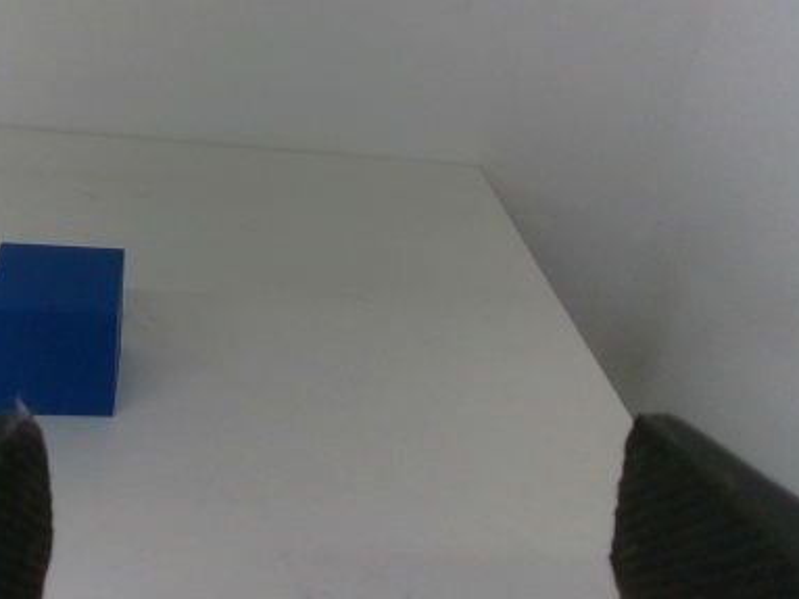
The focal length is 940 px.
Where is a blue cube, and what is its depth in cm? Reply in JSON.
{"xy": [51, 305], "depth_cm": 36.4}
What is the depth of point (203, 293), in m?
0.483
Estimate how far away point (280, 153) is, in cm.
66.4
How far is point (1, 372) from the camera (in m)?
0.371
